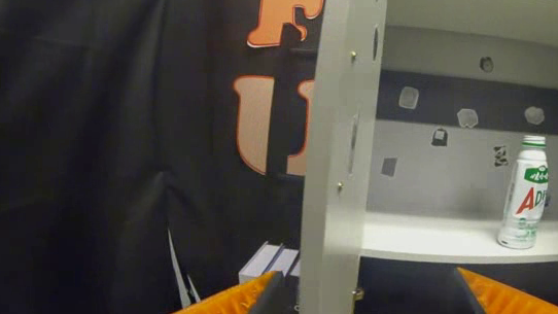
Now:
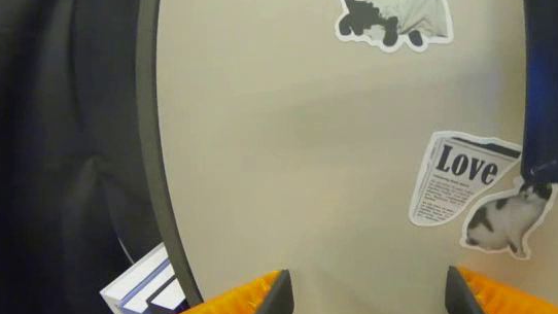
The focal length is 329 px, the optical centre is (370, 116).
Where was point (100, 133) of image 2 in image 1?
[171, 151]
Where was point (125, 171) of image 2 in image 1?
[189, 186]
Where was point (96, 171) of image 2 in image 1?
[161, 183]
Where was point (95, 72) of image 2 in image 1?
[173, 98]
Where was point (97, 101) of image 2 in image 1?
[172, 123]
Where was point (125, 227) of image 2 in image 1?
[178, 236]
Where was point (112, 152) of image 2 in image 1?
[180, 169]
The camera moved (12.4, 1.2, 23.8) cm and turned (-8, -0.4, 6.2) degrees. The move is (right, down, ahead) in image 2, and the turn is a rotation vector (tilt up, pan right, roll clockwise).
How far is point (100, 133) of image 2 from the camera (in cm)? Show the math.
Match in image 1: (171, 151)
Lens distortion: too large to triangulate
Estimated depth ≈ 66.6 cm
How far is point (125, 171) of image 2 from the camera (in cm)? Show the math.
Match in image 1: (189, 186)
Lens distortion: too large to triangulate
Estimated depth ≈ 69.9 cm
